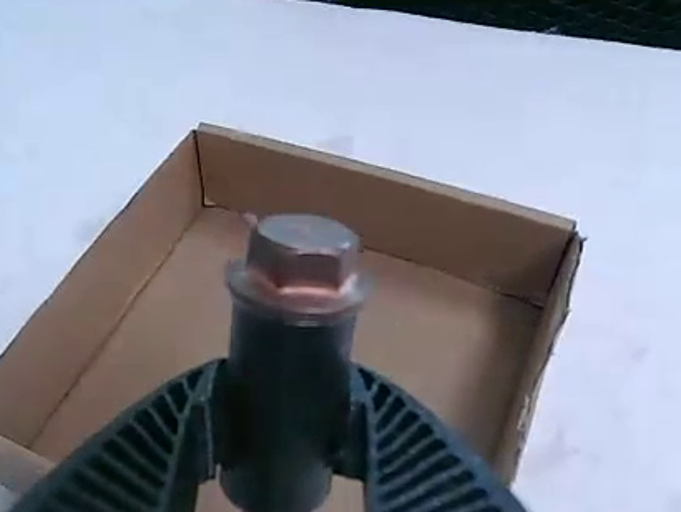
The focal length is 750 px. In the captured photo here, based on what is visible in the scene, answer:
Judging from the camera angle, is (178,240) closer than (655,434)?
No

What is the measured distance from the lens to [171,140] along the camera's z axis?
1.234 ft

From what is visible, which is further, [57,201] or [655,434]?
[57,201]

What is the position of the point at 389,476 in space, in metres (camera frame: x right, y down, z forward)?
(0.006, 0.029, 0.099)

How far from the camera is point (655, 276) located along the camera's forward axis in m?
0.308

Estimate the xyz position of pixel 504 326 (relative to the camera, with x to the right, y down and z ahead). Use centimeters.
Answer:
(6.2, 2.7, 28.7)

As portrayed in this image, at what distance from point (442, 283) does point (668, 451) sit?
3.88 inches

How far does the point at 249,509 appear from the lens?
12.4 cm

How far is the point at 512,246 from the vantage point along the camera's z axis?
284mm

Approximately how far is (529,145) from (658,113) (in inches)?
2.84

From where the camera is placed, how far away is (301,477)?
12.2cm

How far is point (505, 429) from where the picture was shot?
25.3 centimetres

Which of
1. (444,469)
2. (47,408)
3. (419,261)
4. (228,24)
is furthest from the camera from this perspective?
(228,24)

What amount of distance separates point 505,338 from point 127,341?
0.143 meters

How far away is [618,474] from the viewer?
0.247m

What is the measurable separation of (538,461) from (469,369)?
4.0 cm

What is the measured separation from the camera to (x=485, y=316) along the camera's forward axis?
290 millimetres

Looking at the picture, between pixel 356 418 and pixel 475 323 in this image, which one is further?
pixel 475 323

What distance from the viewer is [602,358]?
0.917ft

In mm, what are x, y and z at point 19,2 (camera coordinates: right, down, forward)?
(-210, -166, 485)

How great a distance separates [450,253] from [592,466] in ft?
0.306

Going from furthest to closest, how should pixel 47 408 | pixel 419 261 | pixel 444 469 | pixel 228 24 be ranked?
1. pixel 228 24
2. pixel 419 261
3. pixel 47 408
4. pixel 444 469

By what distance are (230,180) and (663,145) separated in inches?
8.21
